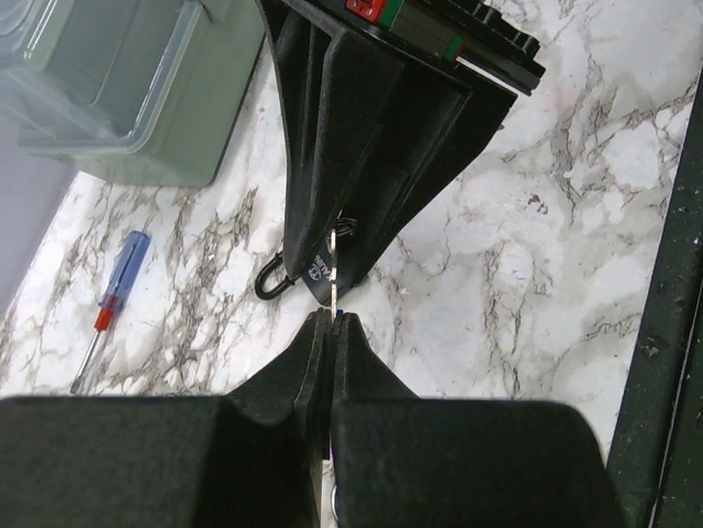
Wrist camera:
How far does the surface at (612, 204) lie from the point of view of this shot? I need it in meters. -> 0.331 m.
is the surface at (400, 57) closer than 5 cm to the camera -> No.
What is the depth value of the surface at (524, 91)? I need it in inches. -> 5.7 in.
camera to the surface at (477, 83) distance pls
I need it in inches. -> 5.1 in.
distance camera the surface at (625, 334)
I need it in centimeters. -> 30.2 cm.
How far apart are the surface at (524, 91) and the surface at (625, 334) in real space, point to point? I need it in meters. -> 0.234 m.
